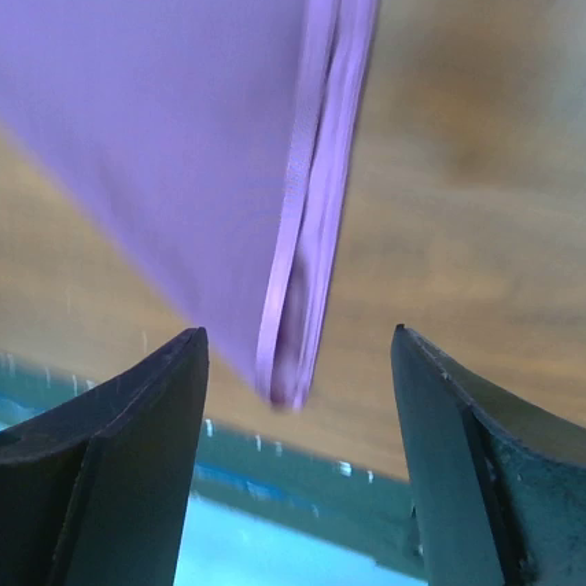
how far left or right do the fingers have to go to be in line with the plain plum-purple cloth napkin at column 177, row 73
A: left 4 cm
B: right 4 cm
A
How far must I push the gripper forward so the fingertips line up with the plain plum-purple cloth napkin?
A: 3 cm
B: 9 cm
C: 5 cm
B
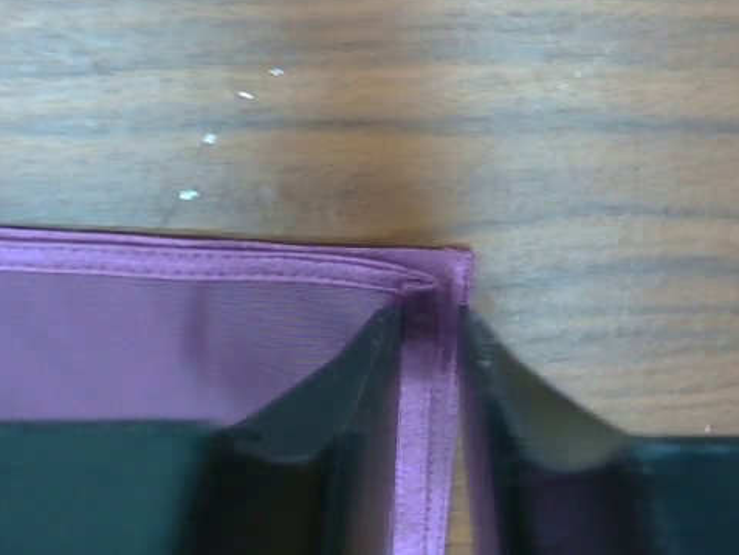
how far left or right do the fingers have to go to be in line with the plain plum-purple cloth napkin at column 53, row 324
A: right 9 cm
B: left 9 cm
B
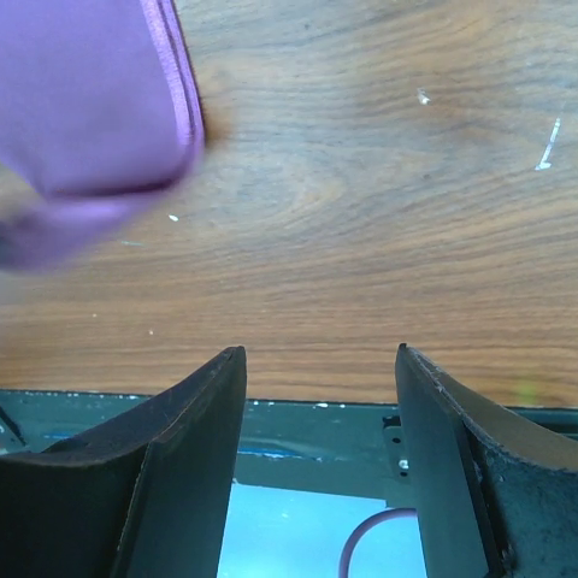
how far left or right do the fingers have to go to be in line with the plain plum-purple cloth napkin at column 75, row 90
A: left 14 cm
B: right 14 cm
A
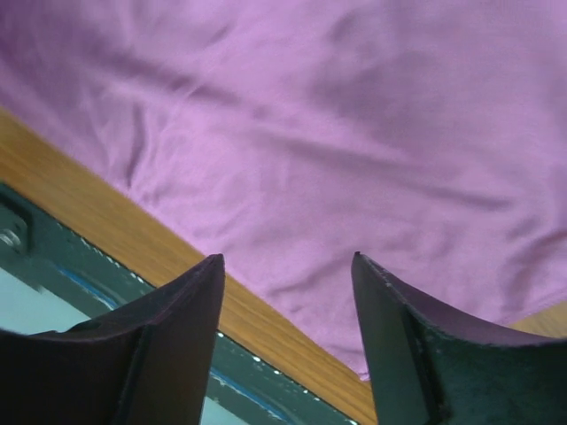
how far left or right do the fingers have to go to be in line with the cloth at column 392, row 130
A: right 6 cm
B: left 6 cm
A
